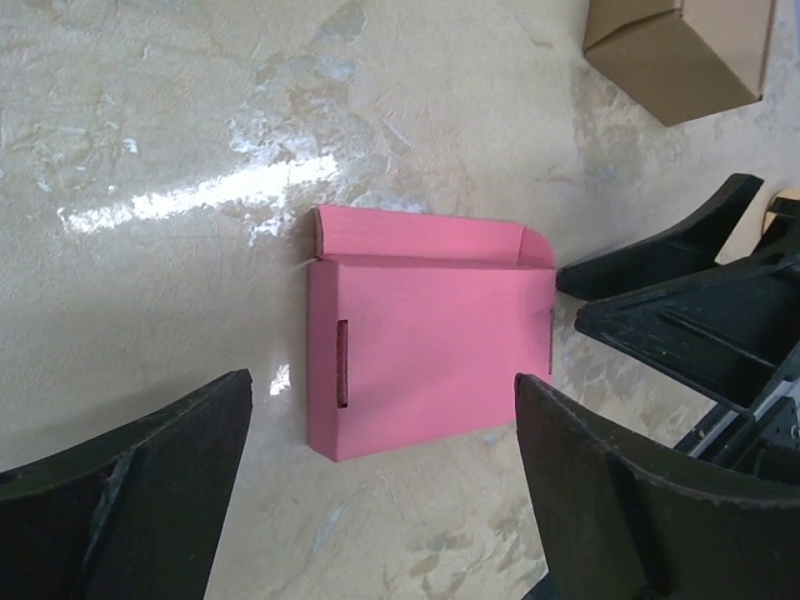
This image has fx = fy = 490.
### Looking at this frame, should the TCP go left to align with the slim pink paper box at <431, 306>? Return a boolean.
False

### After going 1 inch forward, am I still short of the slim pink paper box at <431, 306>? Return a boolean.
True

